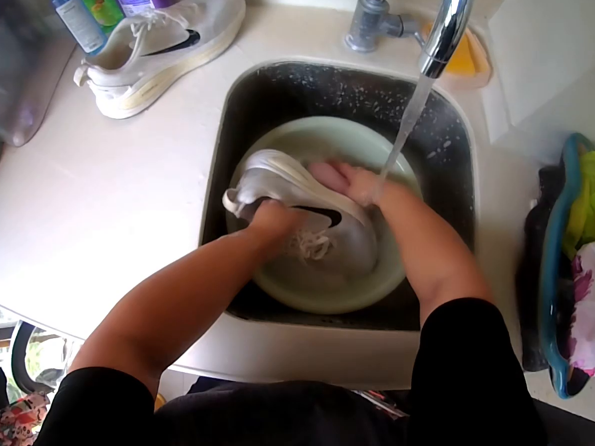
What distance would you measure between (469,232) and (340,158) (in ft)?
0.887

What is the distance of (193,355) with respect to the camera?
34.5cm

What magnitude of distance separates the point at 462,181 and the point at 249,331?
0.397 metres

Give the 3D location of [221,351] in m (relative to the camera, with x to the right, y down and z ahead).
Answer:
(-0.094, 0.159, 0.348)

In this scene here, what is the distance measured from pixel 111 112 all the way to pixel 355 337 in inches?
17.78

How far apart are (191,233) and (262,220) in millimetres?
91

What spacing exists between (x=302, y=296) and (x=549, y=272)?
14.26 inches

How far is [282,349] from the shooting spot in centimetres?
34.6

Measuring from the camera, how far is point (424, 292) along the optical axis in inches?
12.84

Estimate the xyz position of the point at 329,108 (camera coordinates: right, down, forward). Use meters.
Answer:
(0.062, -0.219, 0.556)

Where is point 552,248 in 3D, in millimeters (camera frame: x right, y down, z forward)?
(317, 31, 283)

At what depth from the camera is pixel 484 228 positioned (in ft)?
1.271

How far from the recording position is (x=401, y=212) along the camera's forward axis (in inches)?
15.23

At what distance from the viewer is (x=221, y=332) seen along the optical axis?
35.5 cm

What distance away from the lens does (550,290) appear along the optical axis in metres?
0.273

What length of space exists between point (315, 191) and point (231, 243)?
0.585 ft

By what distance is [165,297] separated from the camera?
0.847ft

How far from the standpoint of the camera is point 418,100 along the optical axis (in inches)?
9.22
